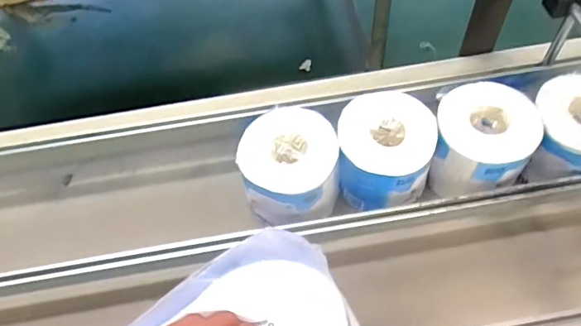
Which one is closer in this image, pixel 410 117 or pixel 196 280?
pixel 196 280

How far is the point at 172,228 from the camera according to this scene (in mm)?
609

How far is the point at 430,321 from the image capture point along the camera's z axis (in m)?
0.577

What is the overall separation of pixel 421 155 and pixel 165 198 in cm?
32.6

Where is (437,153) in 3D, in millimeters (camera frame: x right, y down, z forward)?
(170, -11, 562)

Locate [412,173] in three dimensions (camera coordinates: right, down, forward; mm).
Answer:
(133, 11, 531)

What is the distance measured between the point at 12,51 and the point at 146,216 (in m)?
2.197

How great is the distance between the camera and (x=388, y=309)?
0.590m

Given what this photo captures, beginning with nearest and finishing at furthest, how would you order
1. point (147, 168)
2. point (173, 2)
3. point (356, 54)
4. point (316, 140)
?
point (316, 140)
point (147, 168)
point (356, 54)
point (173, 2)

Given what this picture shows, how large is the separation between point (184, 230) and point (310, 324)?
0.315 metres

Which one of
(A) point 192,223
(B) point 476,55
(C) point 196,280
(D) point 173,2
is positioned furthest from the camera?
(D) point 173,2

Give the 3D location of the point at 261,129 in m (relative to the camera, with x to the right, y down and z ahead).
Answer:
(-0.033, -0.038, 0.555)

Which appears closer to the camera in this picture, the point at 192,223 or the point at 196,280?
the point at 196,280

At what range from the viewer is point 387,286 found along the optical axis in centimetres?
58.9

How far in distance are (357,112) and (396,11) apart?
1.674 meters

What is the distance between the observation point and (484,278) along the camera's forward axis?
0.553 m

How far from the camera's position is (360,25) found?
1897 mm

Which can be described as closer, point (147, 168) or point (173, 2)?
point (147, 168)

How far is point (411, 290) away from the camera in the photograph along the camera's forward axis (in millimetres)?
584

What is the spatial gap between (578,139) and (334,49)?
5.095 ft

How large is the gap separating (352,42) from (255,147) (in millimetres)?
1481

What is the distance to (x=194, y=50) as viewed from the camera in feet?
8.249

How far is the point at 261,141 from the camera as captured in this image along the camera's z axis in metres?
0.546
